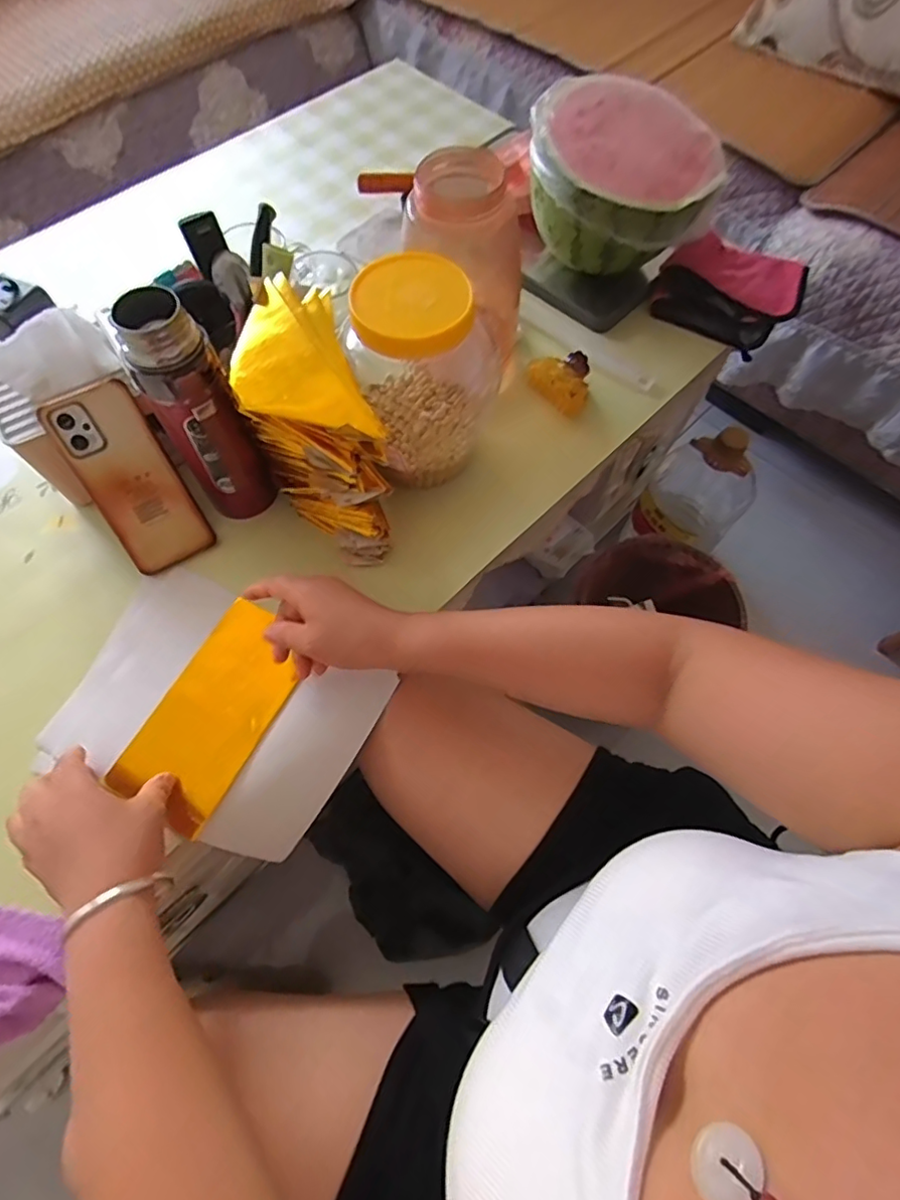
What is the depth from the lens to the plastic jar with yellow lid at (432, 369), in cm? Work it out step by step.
Edges: (380, 258), (459, 471)
Actual size across the line of sight ≈ 21.4 cm
Size in pixels = sqrt((459 - 380)^2 + (471 - 258)^2) = 227 px
Focal length ≈ 560 px
Distance from the camera = focal length * actual size / size in pixels = 560 * 21.4 / 227 = 52.8 cm
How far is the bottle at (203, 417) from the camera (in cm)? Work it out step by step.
Edges: (135, 288), (249, 518)
Actual size across the line of sight ≈ 21.4 cm
Size in pixels = sqrt((249 - 135)^2 + (518 - 288)^2) = 257 px
Distance from the camera = focal length * actual size / size in pixels = 560 * 21.4 / 257 = 46.6 cm
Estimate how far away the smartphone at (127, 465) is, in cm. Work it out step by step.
Edges: (75, 391), (180, 563)
Actual size across the line of sight ≈ 18.2 cm
Size in pixels = sqrt((180 - 75)^2 + (563 - 391)^2) = 202 px
Distance from the camera = focal length * actual size / size in pixels = 560 * 18.2 / 202 = 50.5 cm
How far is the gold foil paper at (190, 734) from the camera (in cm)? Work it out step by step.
Edges: (265, 608), (125, 797)
Actual size across the line of sight ≈ 20.5 cm
Size in pixels = sqrt((265 - 125)^2 + (797 - 608)^2) = 235 px
Distance from the camera = focal length * actual size / size in pixels = 560 * 20.5 / 235 = 48.9 cm
